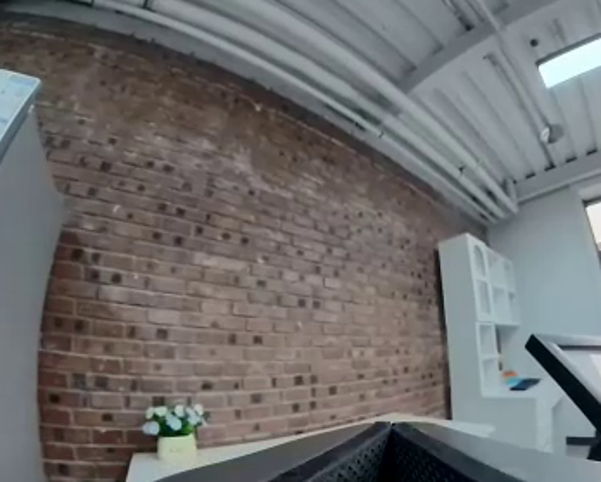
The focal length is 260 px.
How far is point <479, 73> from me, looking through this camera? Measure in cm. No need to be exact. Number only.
145
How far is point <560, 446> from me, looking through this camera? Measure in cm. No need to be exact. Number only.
97
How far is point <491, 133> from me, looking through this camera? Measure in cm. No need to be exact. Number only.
186
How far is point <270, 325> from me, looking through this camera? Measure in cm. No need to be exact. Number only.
109
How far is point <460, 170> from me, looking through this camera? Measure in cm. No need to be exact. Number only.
191
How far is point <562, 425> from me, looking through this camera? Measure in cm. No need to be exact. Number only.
105
